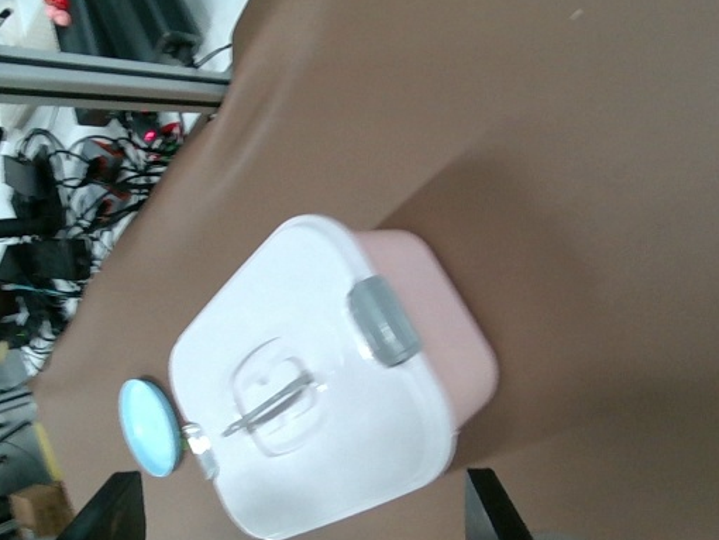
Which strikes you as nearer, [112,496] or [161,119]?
[112,496]

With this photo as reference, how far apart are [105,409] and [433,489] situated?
81.4 centimetres

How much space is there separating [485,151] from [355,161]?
150mm

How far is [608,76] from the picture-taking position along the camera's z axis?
0.420m

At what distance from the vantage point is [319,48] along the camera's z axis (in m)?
0.594

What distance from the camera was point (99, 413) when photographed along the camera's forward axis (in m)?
1.141

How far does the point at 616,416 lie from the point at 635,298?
0.103 m

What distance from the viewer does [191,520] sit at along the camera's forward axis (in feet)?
3.167

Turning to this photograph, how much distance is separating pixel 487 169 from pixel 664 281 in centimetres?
17.1

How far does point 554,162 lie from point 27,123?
3.788 feet

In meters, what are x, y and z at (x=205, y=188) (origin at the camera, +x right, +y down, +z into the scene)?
(-0.216, -0.114, 0.760)

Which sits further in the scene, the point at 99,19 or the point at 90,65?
the point at 99,19

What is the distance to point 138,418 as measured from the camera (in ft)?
3.286

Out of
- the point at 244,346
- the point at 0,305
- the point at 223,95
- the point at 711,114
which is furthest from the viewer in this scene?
the point at 0,305

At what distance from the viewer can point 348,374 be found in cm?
42.8

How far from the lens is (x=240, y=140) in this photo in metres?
0.690

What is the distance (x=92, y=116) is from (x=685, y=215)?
2.742 ft

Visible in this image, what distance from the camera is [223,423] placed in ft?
1.826

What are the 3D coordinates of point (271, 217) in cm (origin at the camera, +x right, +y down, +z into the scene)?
(-11.1, -6.5, 68.6)

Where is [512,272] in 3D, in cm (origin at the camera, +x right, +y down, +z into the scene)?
(13.7, 0.3, 49.4)

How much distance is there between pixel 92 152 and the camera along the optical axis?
91.4 cm

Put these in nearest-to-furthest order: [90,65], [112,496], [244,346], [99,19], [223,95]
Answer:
1. [112,496]
2. [244,346]
3. [90,65]
4. [223,95]
5. [99,19]

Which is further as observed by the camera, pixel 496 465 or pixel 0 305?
pixel 0 305
